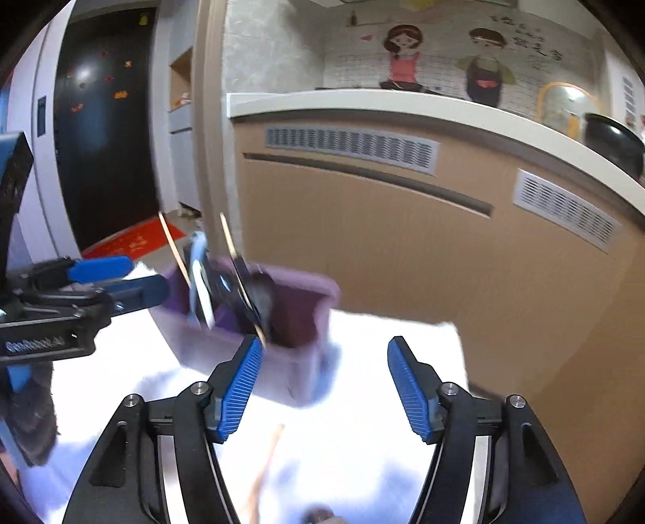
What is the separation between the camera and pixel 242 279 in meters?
0.231

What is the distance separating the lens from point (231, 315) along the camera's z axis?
0.725 ft

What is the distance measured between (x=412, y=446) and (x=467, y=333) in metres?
0.538

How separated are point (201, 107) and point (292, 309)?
3.078 ft

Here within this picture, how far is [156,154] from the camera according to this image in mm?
1627

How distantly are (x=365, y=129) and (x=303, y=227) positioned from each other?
0.408 metres

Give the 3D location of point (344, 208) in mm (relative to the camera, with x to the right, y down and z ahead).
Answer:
(60, -189, 710)

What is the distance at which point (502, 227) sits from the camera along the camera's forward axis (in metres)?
0.445

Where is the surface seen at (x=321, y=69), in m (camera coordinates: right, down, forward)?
(-0.009, -1.118, 1.025)

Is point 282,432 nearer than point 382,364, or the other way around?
point 282,432

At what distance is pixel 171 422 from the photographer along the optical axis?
0.060 metres

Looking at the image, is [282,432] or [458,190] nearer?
[282,432]

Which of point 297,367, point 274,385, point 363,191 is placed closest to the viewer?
point 297,367

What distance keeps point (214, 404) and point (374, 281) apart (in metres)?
0.715

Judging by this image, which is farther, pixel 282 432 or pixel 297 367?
pixel 282 432

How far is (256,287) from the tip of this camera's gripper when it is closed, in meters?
0.116

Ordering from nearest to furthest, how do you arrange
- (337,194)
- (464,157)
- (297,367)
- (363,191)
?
(297,367), (464,157), (363,191), (337,194)

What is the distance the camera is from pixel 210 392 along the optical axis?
73 mm

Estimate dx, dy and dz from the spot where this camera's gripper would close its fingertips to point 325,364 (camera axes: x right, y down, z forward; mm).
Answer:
(1, 69, 143)

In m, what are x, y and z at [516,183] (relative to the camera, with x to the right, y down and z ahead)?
(0.407, -0.190, 0.381)

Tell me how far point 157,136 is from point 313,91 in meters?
1.851

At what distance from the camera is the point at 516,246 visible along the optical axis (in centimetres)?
43.8

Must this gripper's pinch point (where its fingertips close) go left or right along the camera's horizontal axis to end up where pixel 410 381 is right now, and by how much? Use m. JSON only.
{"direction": "right", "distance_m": 0.032}

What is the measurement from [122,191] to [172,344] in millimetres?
2278

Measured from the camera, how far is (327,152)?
65.2 centimetres

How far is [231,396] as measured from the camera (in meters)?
0.077

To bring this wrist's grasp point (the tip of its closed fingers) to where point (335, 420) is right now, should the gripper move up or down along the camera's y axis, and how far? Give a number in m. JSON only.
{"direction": "down", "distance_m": 0.109}
